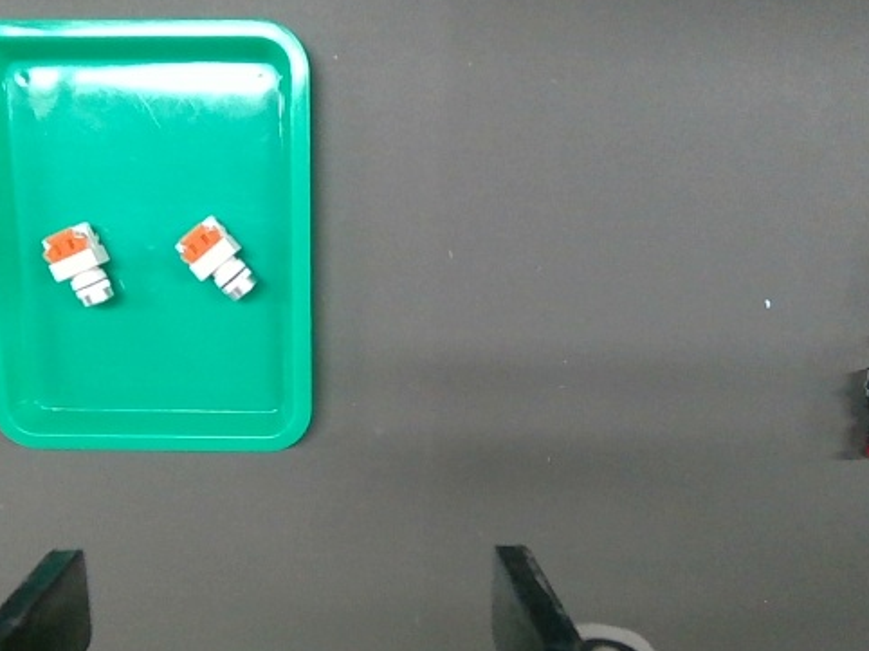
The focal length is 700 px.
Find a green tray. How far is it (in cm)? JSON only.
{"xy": [134, 128], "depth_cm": 54.6}
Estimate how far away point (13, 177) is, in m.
0.556
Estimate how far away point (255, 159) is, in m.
0.549
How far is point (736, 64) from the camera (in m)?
0.526
